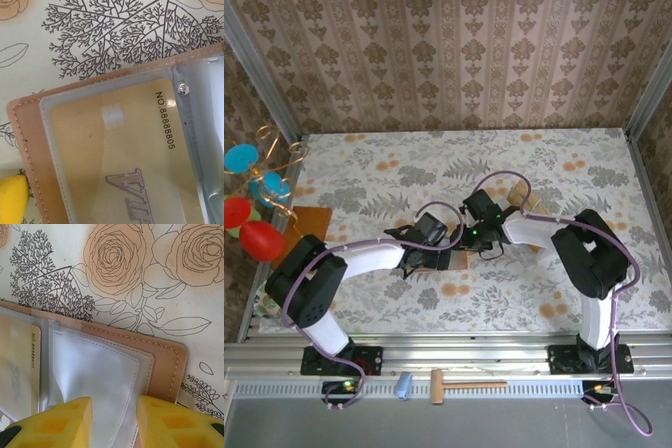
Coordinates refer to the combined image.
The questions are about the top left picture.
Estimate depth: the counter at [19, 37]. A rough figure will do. 0.10 meters.
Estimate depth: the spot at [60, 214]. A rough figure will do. 0.09 meters.
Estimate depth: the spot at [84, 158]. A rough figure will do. 0.09 meters.
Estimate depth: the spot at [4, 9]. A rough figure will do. 0.10 meters.
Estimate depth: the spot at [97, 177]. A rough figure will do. 0.09 meters.
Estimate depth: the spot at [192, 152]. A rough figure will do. 0.09 meters.
